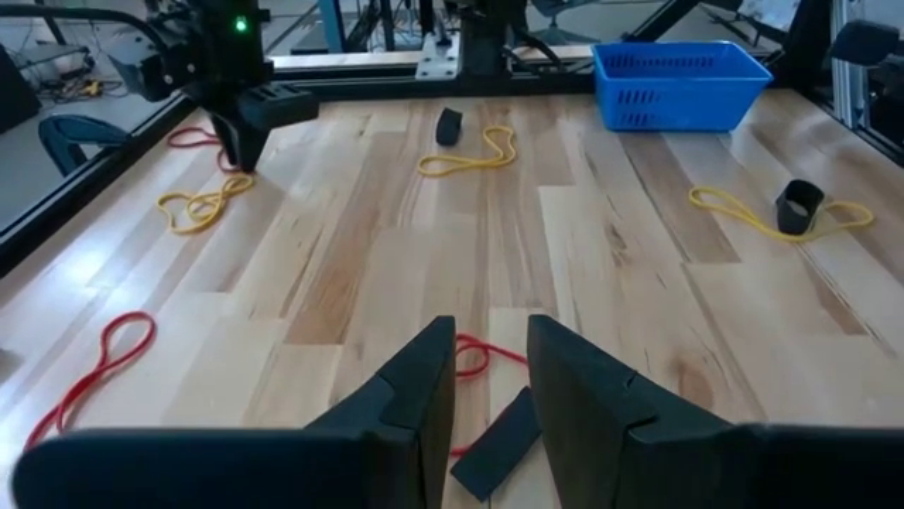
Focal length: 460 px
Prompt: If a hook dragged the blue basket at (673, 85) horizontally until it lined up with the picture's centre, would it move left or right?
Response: left

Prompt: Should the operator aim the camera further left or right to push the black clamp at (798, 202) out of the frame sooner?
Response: left

